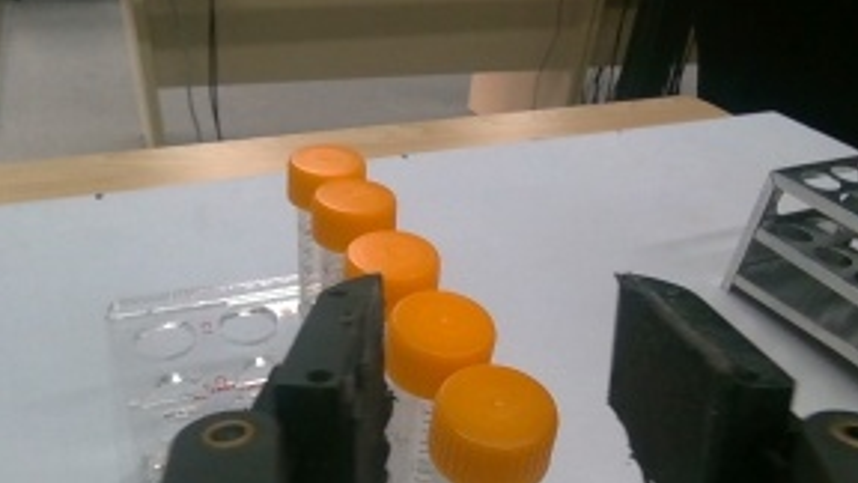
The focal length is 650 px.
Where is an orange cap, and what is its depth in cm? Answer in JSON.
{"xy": [493, 415], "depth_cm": 10.2}
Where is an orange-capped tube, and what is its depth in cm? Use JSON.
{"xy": [394, 251], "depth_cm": 13.8}
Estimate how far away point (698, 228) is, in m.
0.42
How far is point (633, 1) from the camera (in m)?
1.73
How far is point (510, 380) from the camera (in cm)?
10.8
